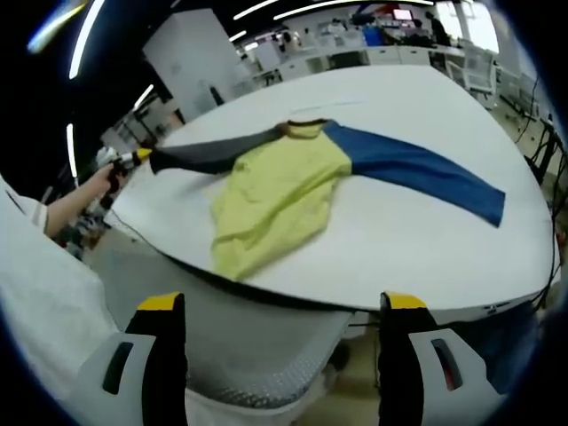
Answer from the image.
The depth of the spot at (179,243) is 15.8 inches.
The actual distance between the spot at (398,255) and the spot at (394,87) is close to 25.5 inches.
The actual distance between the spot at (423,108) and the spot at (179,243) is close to 29.3 inches.
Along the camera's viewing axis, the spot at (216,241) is 12.3 inches out.
